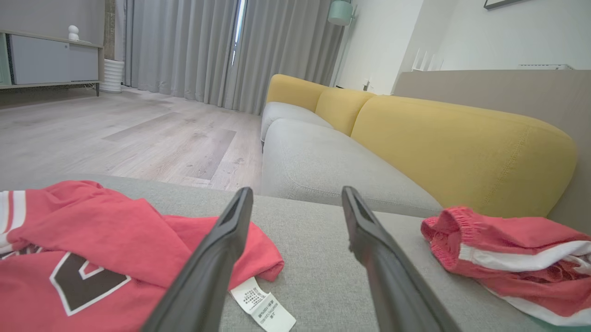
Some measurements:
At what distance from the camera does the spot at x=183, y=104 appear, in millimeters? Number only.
2851
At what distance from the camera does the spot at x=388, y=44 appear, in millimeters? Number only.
1944
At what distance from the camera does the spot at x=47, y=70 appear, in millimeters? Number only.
1588
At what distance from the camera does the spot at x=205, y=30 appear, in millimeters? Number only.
3017
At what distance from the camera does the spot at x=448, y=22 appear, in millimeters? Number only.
1642
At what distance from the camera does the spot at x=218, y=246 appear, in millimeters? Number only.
73
